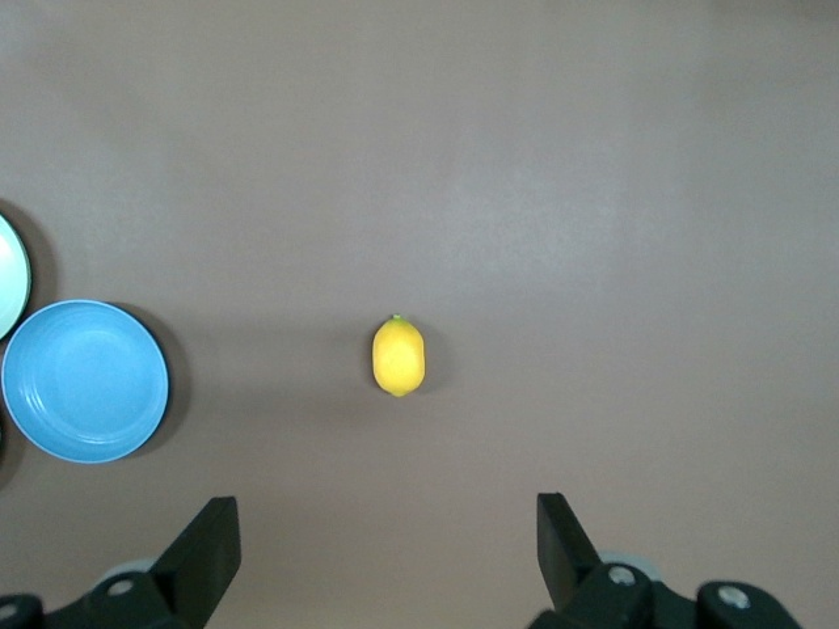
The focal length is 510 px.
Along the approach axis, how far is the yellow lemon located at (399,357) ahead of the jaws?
38.2 centimetres in the pointing direction.
